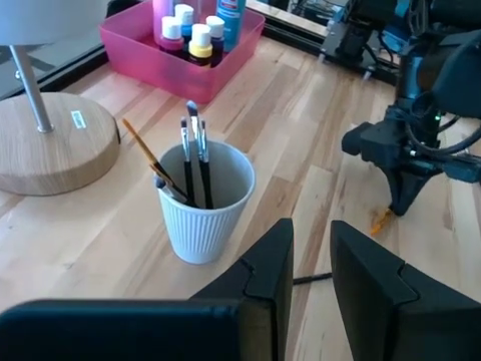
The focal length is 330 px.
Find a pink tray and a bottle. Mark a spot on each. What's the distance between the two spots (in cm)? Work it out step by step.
Pink tray: pixel (138, 60), depth ≈ 47.9 cm
Bottle: pixel (201, 39), depth ≈ 46.6 cm
Gap across the image ≈ 10.1 cm
Depth gap = 47.9 − 46.6 = 1.3 cm
Total distance = √(gap across the image² + depth gap²) = √(10.1² + 1.3²) = 10.2 cm
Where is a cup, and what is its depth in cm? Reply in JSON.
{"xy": [201, 227], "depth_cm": 26.6}
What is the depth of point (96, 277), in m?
0.298
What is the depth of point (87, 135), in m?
0.364
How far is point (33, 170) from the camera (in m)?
0.318
